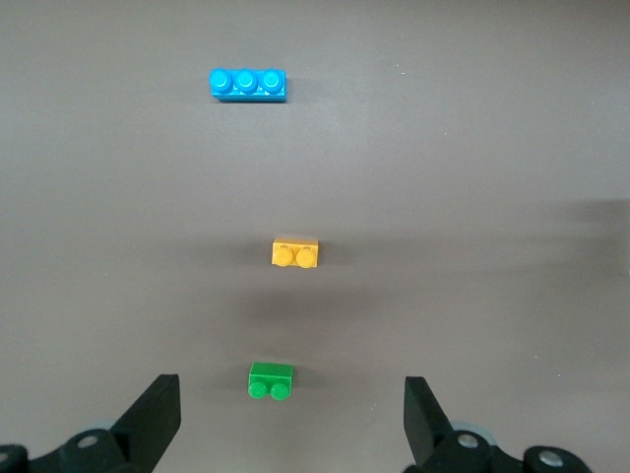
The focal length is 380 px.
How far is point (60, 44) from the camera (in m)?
0.50
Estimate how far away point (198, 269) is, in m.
0.57
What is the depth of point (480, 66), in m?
0.52
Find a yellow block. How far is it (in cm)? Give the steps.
Position in the image: (289, 251)
Opposite edges: (273, 252), (317, 255)
Span in the image = √((317 − 273)² + (255 − 252)²) = 44 px
Actual span ≈ 6.0 cm
Distance from the camera = focal length × actual span ÷ span in the image = 380 × 6.0 ÷ 44 = 51.8 cm
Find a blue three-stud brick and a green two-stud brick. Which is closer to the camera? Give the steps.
Blue three-stud brick: pixel (230, 84), depth ≈ 47.9 cm
Green two-stud brick: pixel (270, 378), depth ≈ 56.5 cm
Compare the depths: 47.9 < 56.5
Closer to the camera: blue three-stud brick
